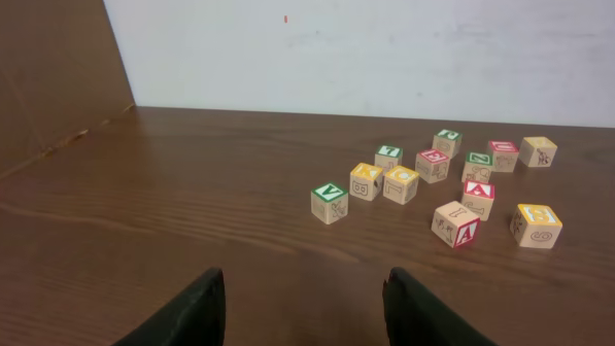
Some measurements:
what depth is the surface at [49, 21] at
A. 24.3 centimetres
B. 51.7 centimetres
B.
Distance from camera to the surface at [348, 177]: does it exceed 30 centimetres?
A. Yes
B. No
A.
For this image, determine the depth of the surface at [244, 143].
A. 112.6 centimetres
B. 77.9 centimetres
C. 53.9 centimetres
C.
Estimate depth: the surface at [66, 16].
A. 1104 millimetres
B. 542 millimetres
B.
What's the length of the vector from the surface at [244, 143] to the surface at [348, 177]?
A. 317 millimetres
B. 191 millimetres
B.
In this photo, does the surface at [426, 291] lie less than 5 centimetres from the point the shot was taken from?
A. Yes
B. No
B.
